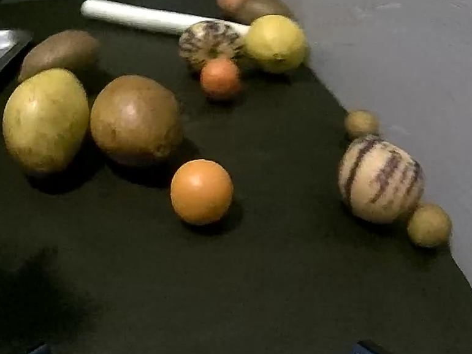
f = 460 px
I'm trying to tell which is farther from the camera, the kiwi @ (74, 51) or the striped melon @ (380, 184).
Probably the kiwi.
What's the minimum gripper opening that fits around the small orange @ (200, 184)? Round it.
That'd be about 3 cm.
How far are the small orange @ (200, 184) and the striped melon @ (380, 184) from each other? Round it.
approx 10 cm
